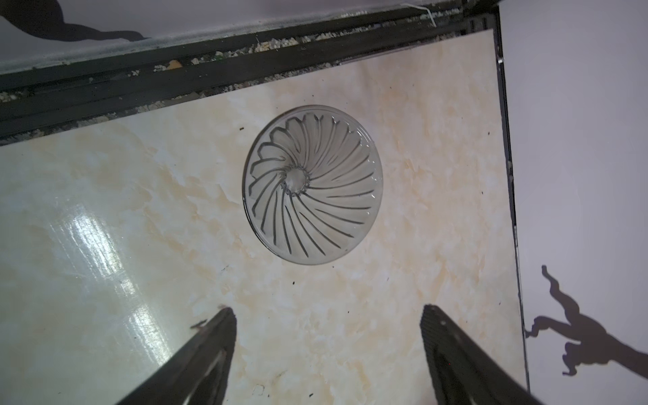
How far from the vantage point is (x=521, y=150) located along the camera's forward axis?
15.92 inches

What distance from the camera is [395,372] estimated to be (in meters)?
0.34

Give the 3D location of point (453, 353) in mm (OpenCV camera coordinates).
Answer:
(41, 49, 74)

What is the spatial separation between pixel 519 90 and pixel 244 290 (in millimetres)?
499

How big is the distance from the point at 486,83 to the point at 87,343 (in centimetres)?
54.9

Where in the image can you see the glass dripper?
(312, 184)

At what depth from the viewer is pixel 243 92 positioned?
216 mm

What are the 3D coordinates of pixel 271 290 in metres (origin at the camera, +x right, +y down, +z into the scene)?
(-0.062, 0.100, 0.248)

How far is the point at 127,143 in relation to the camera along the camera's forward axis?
0.19 metres

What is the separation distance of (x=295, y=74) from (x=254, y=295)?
222 millimetres

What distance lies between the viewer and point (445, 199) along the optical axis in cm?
34.1

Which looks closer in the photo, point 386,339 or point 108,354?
point 108,354

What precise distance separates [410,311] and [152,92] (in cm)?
39.5

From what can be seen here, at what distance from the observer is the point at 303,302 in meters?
0.27

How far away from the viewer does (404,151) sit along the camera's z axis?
300 mm

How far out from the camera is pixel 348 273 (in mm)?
286

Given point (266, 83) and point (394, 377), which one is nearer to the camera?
point (266, 83)

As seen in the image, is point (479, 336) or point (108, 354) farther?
point (479, 336)
